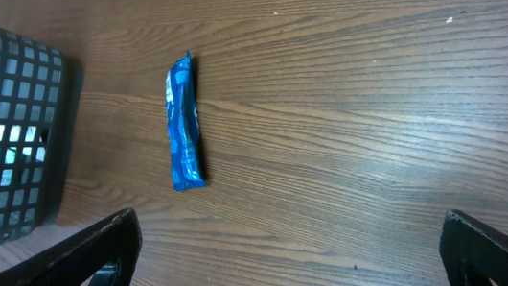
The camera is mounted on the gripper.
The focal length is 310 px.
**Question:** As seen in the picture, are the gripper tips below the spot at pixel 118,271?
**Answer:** no

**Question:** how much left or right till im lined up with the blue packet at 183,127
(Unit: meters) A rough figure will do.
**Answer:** 0.15 to the left

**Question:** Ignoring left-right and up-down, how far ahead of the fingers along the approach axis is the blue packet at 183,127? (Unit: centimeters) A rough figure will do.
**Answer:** 31

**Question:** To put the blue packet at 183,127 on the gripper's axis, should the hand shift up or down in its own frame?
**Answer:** down

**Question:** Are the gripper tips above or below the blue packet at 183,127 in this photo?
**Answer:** below

